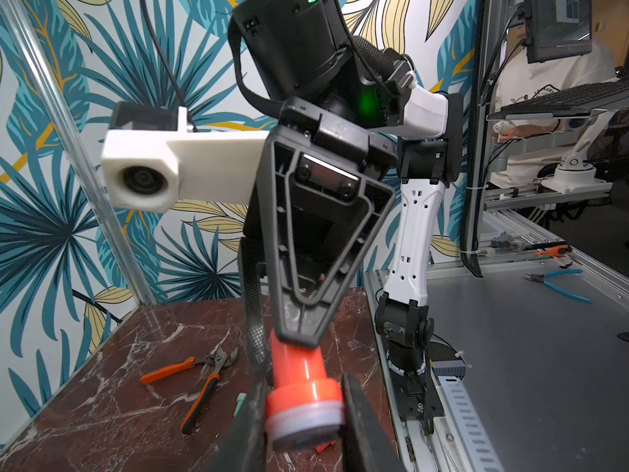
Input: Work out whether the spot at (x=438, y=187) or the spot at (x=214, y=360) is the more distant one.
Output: spot at (x=214, y=360)
